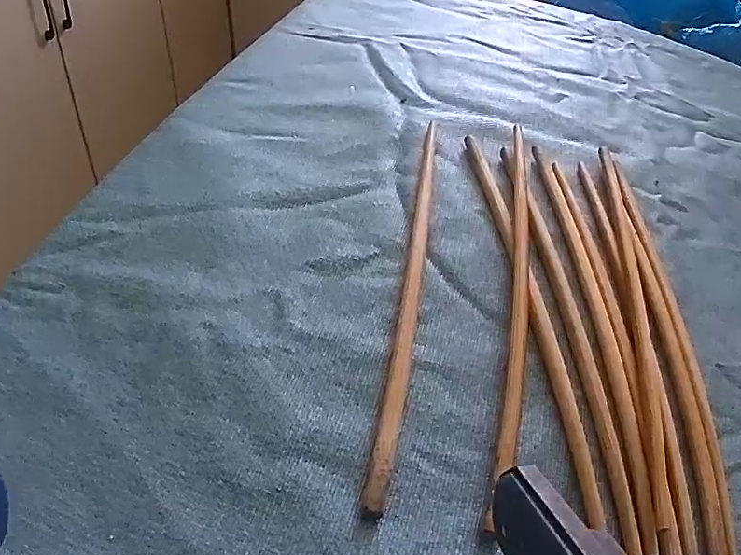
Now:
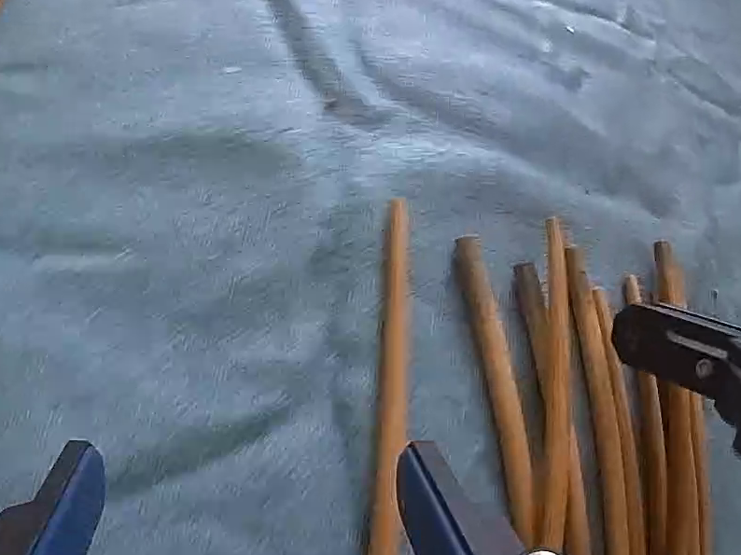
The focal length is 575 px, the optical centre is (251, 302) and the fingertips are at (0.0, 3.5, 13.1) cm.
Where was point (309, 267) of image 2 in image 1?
[386, 144]
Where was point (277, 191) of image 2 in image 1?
[371, 121]
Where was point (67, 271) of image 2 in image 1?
[266, 139]
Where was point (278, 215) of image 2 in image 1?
[371, 129]
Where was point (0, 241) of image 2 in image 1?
[233, 130]
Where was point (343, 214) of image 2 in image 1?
[405, 130]
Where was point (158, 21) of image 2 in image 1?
[313, 71]
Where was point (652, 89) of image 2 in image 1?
[618, 104]
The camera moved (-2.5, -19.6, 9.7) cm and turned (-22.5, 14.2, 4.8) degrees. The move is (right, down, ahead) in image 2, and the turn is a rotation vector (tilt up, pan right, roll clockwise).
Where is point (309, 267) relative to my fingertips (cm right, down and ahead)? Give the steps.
Same point in image 1: (386, 144)
Lens distortion: small
Without the rotation = (386, 144) rotated by (22.5, -14.2, -4.8) degrees = (226, -144)
Parallax in y = -144 - 267 = -411 px
Pixels from centre = -144 - 302 = -446 px
Depth = (focal length * move down - pixels from centre * move ahead) / parallax = (575 * (-19.6) - (-446) * 9.7) / (-411) = (-11270 - (-4326.2)) / (-411) = -6943.8 / (-411) = 16.9 cm
Right of the camera = (x - centre x) * depth / focal length = (309 - 251) * 16.9 / 575 = 1.7 cm
Down from the camera = (y - centre y) * depth / focal length = (267 - 302) * 16.9 / 575 = -1.0 cm
From the fingertips = (right, down, depth) - fingertips = (1.7, -1.0, 16.9) - (0.0, 3.5, 13.1) = (1.7, -4.5, 3.8) cm
If I closed now, would that point be between the fingertips? no
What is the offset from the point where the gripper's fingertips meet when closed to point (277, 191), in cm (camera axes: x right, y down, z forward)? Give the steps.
Same point in image 1: (371, 121)
Lens distortion: small
Without the rotation = (371, 121) rotated by (22.5, -14.2, -4.8) degrees = (206, -179)
Parallax in y = -179 - 191 = -370 px
Pixels from centre = -179 - 302 = -481 px
Depth = (focal length * move down - pixels from centre * move ahead) / parallax = (575 * (-19.6) - (-481) * 9.7) / (-370) = (-11270 - (-4665.7)) / (-370) = -6604.3 / (-370) = 17.8 cm
Right of the camera = (x - centre x) * depth / focal length = (277 - 251) * 17.8 / 575 = 0.8 cm
Down from the camera = (y - centre y) * depth / focal length = (191 - 302) * 17.8 / 575 = -3.4 cm
From the fingertips = (right, down, depth) - fingertips = (0.8, -3.4, 17.8) - (0.0, 3.5, 13.1) = (0.8, -6.9, 4.7) cm
If I closed now, would that point be between the fingertips? no
